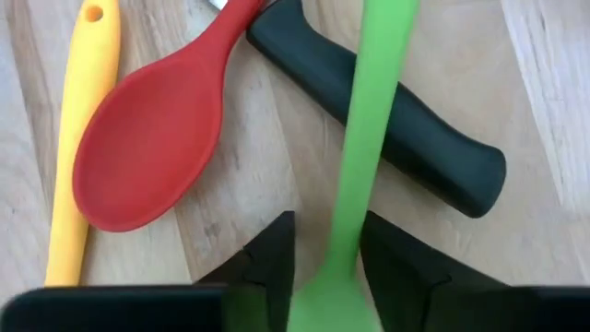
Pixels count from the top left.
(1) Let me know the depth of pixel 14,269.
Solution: That's 0.100 m.
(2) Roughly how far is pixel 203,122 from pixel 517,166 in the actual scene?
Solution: About 0.102 m.
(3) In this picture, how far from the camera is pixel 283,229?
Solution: Around 0.088 m.
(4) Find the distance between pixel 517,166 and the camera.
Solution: 0.097 m from the camera.
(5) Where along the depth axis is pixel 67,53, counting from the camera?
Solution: Depth: 0.101 m.
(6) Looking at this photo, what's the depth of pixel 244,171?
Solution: It's about 0.099 m away.
